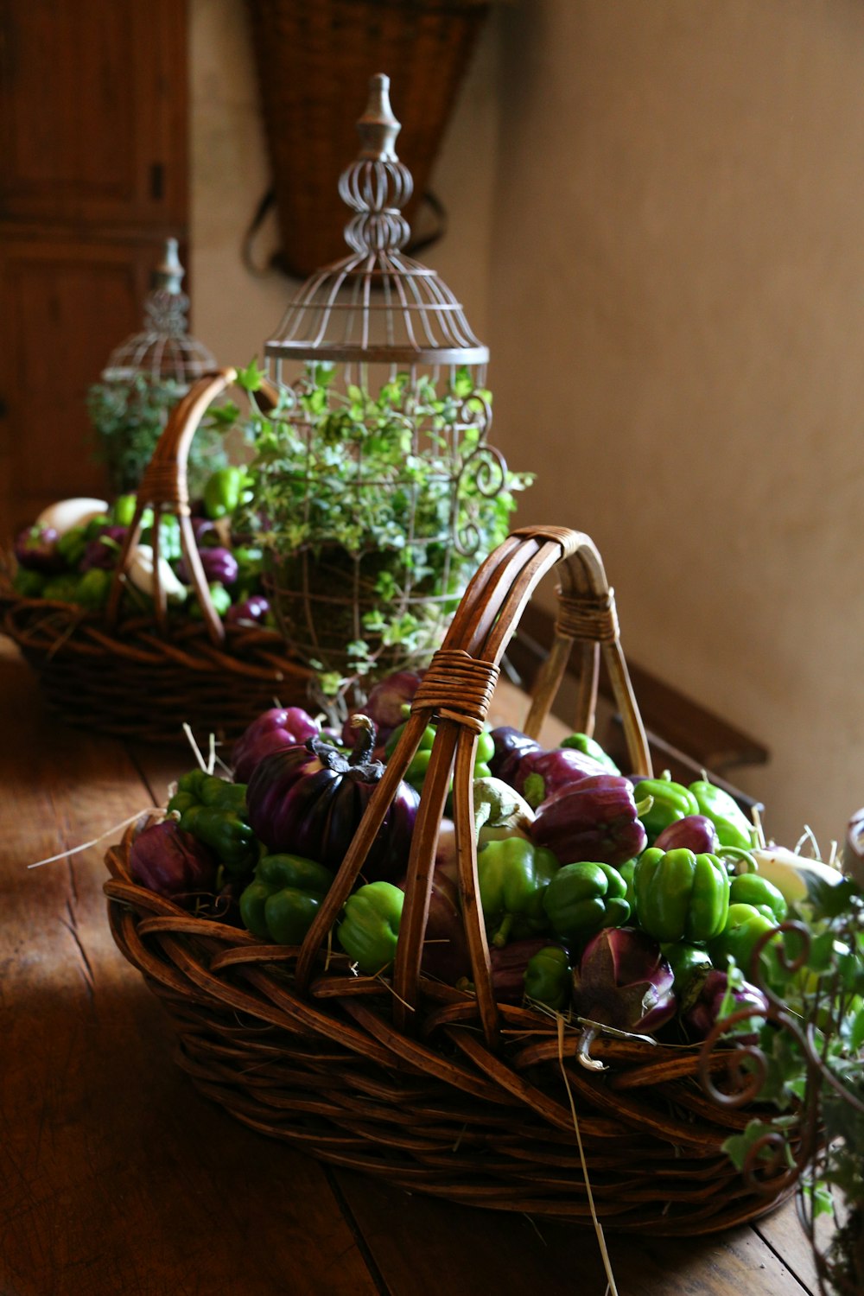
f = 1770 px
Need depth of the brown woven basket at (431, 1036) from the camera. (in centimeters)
Its depth is about 113.3 centimeters.

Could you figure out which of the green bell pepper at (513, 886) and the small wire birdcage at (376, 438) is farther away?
The small wire birdcage is farther.

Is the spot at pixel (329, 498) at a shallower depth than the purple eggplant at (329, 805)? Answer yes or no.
no

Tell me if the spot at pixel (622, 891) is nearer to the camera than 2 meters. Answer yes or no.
yes

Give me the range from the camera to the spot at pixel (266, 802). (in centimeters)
122.5 centimeters, roughly.

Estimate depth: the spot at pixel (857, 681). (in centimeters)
It's about 245.9 centimeters away.

